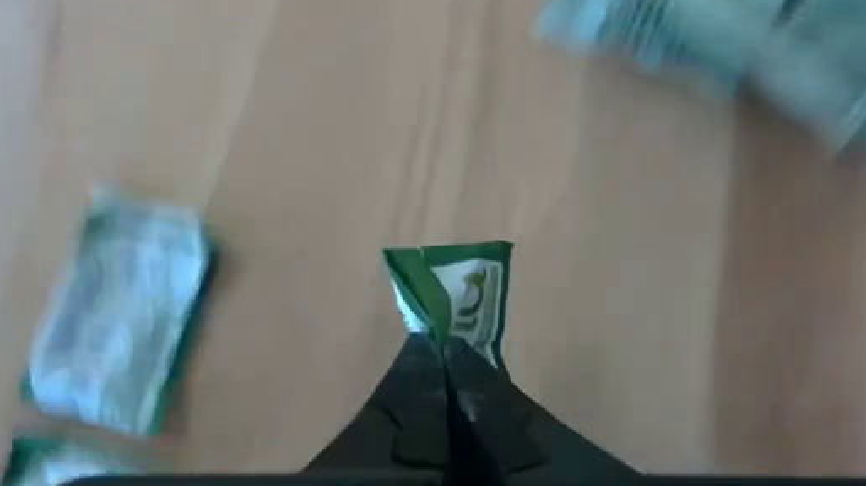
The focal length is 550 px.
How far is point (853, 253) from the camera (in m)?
0.149
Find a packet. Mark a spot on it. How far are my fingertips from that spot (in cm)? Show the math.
Where the fingertips would meet: pixel (444, 367), depth ~ 11.0 cm
Packet: pixel (103, 370), depth ~ 13.0 cm
Ahead = object depth - fingertip depth = 13.0 - 11.0 = 2.0 cm
Right of the fingertips ~ -7.9 cm
Down from the fingertips ~ 0.5 cm
Distance = sqrt(ahead**2 + right**2 + down**2) = sqrt(2.0**2 + (-7.9)**2 + 0.5**2) = 8.2 cm
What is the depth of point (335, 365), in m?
0.136
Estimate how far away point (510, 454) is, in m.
0.064
